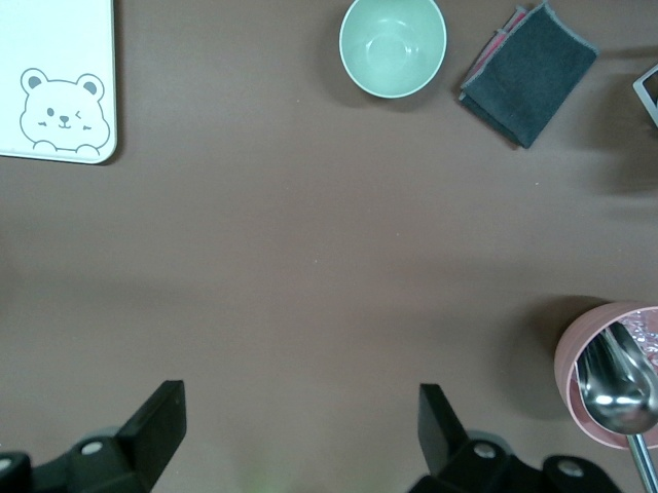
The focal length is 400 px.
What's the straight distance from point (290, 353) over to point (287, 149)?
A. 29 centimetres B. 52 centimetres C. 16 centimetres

A. 29 centimetres

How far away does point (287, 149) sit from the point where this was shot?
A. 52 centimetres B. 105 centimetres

A. 52 centimetres

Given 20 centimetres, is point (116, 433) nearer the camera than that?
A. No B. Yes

B. Yes

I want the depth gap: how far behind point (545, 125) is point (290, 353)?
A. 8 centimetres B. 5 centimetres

A. 8 centimetres

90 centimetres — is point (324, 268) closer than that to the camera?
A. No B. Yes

B. Yes

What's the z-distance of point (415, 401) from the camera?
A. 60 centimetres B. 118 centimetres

A. 60 centimetres

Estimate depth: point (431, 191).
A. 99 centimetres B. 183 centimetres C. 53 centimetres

C. 53 centimetres

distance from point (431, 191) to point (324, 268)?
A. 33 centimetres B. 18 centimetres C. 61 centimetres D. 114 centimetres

B. 18 centimetres

